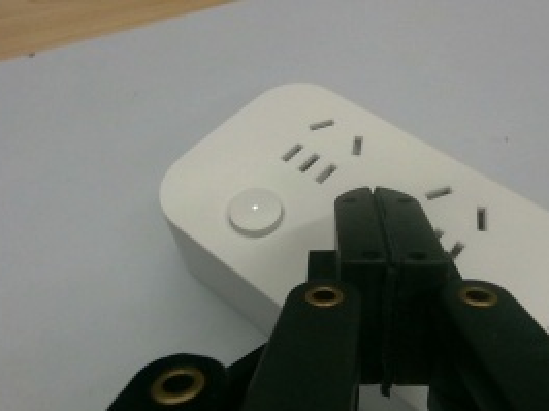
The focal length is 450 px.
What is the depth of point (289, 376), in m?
0.058
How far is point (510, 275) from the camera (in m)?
0.118
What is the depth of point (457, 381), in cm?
7.2
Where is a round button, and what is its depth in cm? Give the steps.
Location: (254, 211)
Edge pixels: (228, 212), (281, 212)
Apparent span = 281 - 228 = 53 px
Actual span ≈ 1.5 cm
Depth = focal length × actual span / apparent span = 450 × 1.5 / 53 = 12.7 cm
